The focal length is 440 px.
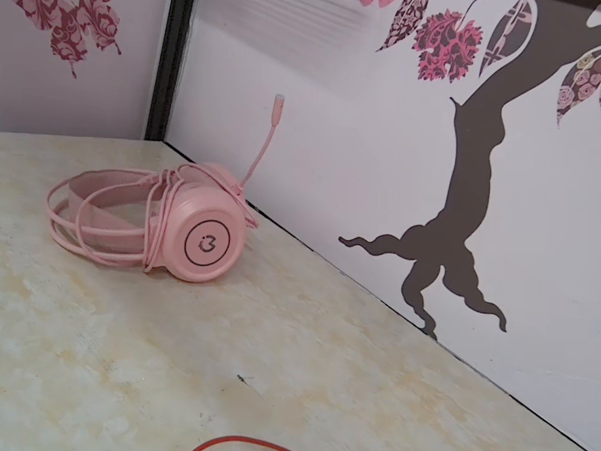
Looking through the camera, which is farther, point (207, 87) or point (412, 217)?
point (207, 87)

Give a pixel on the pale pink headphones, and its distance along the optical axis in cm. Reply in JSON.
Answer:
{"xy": [182, 229], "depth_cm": 43.5}

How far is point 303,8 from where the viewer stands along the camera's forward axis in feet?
2.368

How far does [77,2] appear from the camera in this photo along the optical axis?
70.8 cm

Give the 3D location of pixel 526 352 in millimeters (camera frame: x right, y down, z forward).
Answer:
(277, 150, 569)

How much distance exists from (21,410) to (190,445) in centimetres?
11.6

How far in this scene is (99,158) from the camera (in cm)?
67.5

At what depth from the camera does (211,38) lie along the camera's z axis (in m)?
0.830

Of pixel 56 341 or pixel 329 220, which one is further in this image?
pixel 329 220

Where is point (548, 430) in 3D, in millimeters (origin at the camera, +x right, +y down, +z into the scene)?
(271, 214, 501)

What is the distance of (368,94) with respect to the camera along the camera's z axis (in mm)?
672

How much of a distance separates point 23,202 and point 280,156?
403 millimetres

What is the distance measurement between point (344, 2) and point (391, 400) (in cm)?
52.6

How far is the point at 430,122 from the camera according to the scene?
628mm

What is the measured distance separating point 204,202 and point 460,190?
34.9 cm

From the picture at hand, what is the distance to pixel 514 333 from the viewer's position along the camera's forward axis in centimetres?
57.8

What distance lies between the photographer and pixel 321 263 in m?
0.652

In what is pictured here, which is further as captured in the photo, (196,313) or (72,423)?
(196,313)
